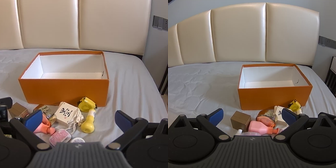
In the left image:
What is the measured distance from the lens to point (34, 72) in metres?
0.479

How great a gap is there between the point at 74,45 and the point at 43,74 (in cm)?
34.7

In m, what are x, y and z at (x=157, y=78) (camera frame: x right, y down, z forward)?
(0.657, -0.045, 0.932)

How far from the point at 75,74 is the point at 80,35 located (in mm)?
329

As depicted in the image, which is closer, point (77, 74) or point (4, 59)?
point (77, 74)

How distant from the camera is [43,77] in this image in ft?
1.780

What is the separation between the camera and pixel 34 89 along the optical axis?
37.0 centimetres

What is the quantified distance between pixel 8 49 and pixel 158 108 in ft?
3.713

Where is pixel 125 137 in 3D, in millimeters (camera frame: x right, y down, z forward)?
(26, 33, 66)

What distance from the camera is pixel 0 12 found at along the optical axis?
68.1cm

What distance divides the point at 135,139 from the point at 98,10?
737mm

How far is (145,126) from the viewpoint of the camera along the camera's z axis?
0.077m

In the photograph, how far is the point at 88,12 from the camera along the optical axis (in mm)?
643

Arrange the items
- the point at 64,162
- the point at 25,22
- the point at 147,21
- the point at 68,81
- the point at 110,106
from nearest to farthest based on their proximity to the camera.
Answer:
1. the point at 64,162
2. the point at 68,81
3. the point at 110,106
4. the point at 147,21
5. the point at 25,22

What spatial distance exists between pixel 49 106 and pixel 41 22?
0.616m

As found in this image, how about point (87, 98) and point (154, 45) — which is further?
point (154, 45)

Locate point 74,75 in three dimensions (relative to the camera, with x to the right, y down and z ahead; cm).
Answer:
(-4.2, -3.7, 55.1)

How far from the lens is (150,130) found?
7.9cm

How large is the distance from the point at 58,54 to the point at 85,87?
0.789 ft

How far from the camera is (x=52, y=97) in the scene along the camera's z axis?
1.277 ft

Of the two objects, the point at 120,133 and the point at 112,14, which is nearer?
the point at 120,133

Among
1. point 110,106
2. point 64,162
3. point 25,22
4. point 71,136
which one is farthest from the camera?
point 25,22

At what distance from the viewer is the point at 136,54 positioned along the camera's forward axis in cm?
76.0
